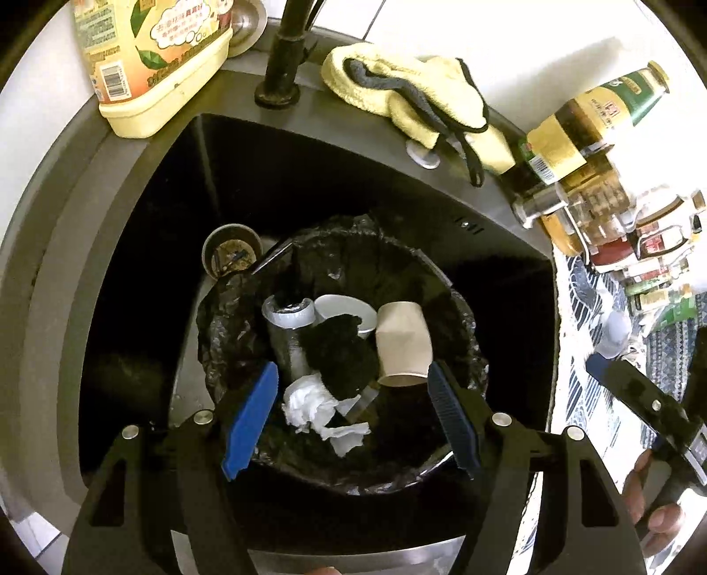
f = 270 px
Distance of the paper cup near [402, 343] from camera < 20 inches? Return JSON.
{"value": true}
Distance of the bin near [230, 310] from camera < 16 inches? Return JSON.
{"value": true}
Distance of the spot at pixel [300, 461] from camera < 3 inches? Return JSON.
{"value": false}
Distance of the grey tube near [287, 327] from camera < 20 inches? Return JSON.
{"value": true}
